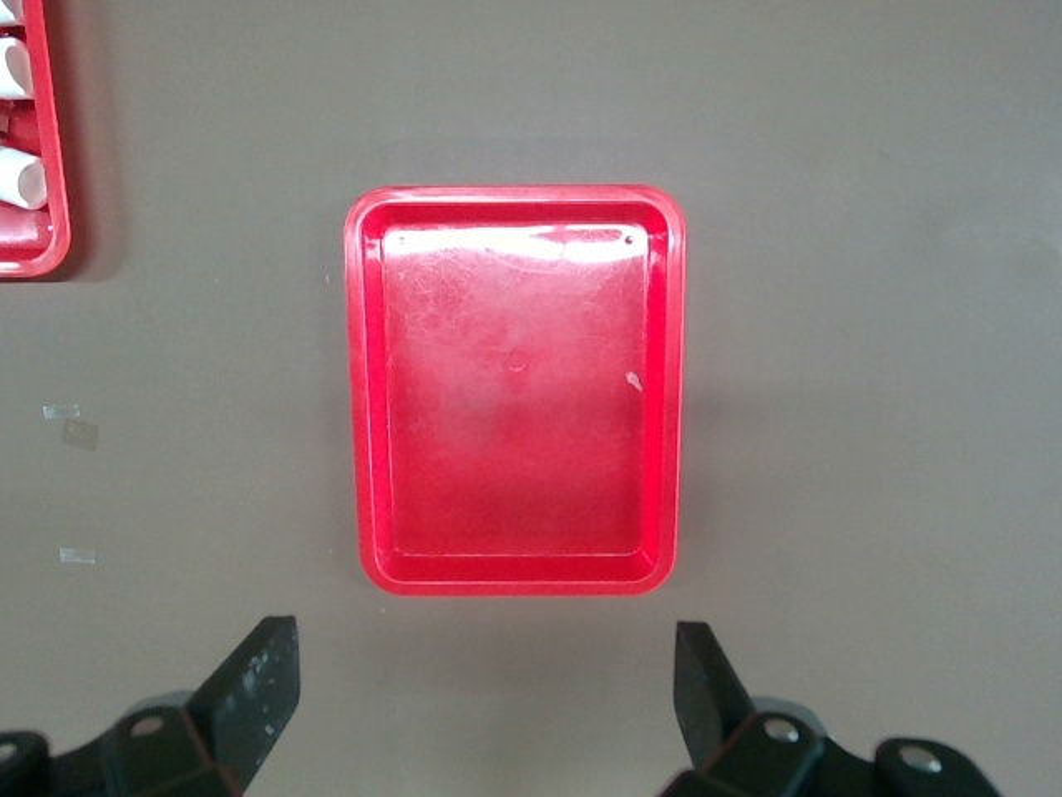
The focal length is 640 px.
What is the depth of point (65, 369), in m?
0.545
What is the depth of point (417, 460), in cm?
55.5
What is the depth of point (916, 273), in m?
0.528
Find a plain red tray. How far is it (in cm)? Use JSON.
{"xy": [518, 308], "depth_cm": 53.3}
